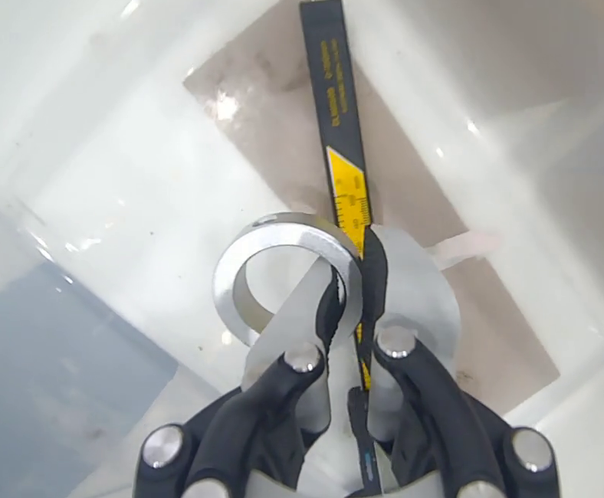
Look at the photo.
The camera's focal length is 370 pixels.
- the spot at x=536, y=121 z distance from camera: 11.8 centimetres
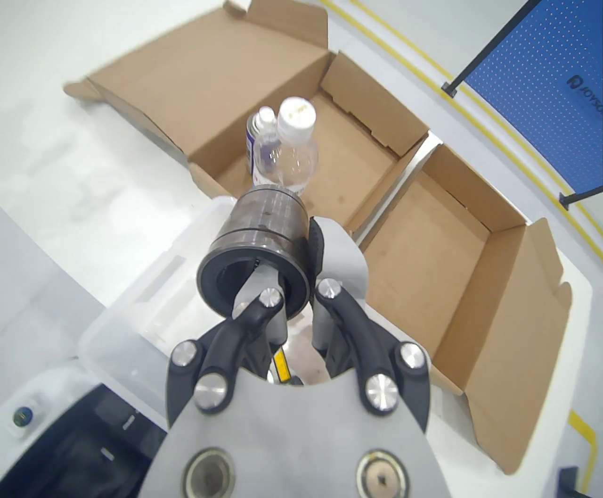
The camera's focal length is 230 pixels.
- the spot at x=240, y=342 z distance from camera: 7.2 centimetres
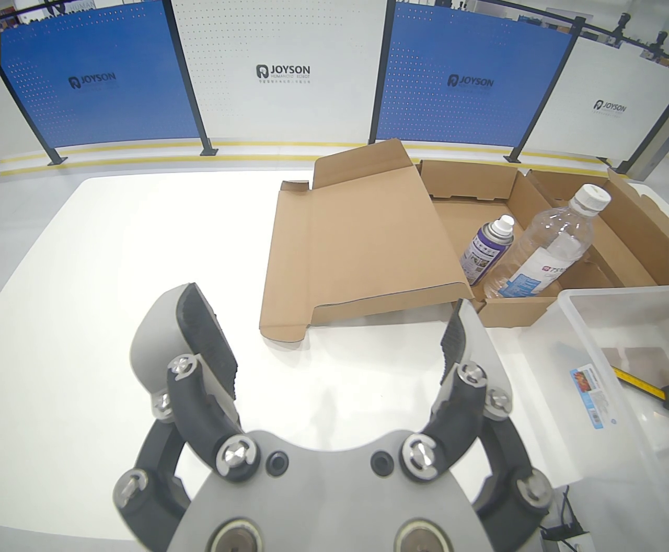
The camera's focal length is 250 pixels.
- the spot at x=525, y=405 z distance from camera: 28.4 centimetres
